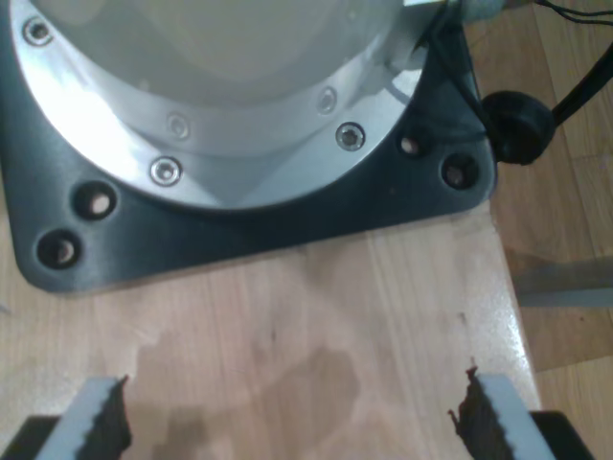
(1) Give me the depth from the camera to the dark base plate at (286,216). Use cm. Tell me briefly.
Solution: Estimated at 16.1 centimeters.
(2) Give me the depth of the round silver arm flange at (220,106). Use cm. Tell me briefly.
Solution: Estimated at 9.8 centimeters.
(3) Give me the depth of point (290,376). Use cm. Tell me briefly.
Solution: Estimated at 17.9 centimeters.
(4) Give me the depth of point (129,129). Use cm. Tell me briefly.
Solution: Estimated at 12.9 centimeters.
